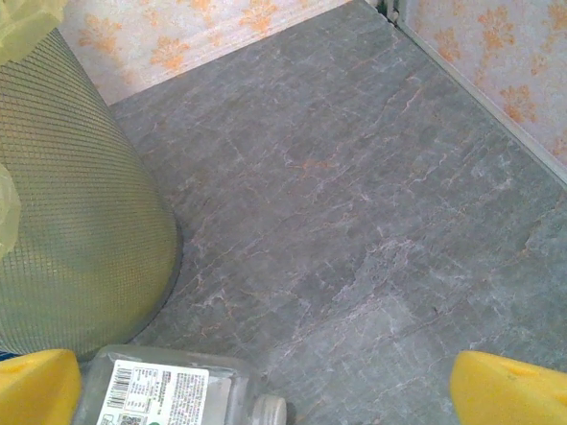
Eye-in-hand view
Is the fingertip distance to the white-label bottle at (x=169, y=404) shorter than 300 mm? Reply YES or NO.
YES
